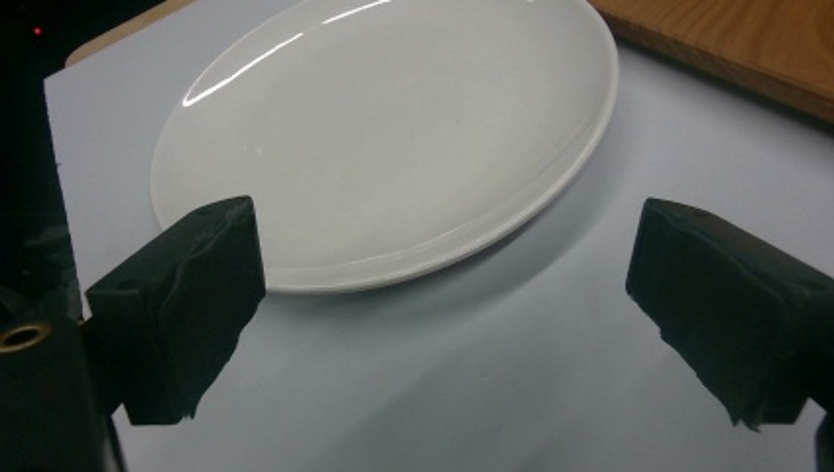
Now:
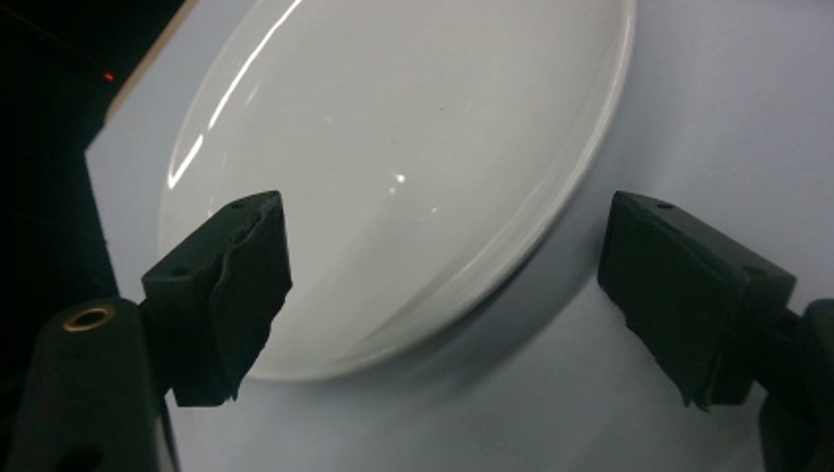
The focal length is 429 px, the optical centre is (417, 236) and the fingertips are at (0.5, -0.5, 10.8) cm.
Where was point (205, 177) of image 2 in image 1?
[199, 141]
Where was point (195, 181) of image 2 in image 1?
[188, 142]
